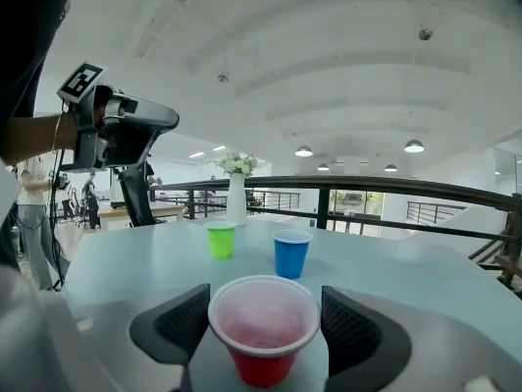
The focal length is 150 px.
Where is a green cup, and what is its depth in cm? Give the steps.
Location: (220, 239)
Edges: (208, 240), (234, 240)
Apparent span = 234 - 208 = 26 px
Physical span: about 5.7 cm
Distance = focal length * physical span / apparent span = 150 * 5.7 / 26 = 32.9 cm
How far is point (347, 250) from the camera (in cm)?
42.6
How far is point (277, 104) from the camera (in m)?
3.650
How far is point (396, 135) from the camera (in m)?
3.590
